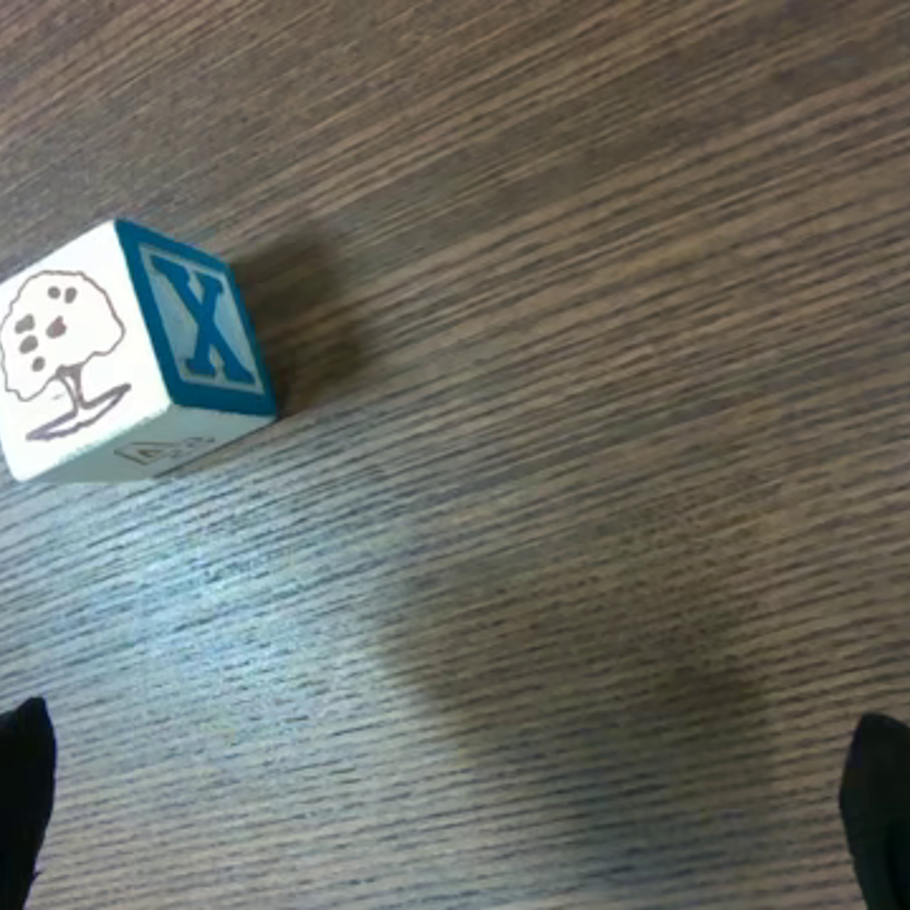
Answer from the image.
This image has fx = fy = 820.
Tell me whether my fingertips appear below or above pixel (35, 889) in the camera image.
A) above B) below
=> A
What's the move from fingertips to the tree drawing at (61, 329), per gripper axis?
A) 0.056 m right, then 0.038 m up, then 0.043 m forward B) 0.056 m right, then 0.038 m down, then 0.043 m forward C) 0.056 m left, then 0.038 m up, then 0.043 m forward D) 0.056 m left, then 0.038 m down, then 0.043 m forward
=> C
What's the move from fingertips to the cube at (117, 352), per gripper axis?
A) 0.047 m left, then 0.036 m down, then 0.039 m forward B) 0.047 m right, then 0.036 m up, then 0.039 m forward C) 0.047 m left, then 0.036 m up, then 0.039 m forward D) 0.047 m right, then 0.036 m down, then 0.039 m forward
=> C
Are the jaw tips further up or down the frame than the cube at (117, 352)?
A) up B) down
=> B
